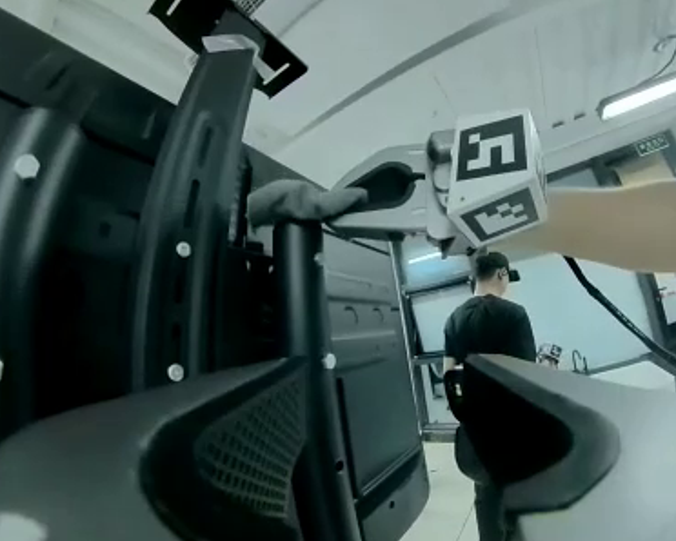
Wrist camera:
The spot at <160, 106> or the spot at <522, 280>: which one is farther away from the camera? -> spot at <522, 280>
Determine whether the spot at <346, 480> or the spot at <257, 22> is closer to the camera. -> spot at <346, 480>
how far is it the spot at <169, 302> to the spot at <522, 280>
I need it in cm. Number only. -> 317.9
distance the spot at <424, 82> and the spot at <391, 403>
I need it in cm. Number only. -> 193.0
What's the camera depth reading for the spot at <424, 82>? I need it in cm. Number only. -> 155.1
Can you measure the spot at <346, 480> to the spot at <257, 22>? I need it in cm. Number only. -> 57.0
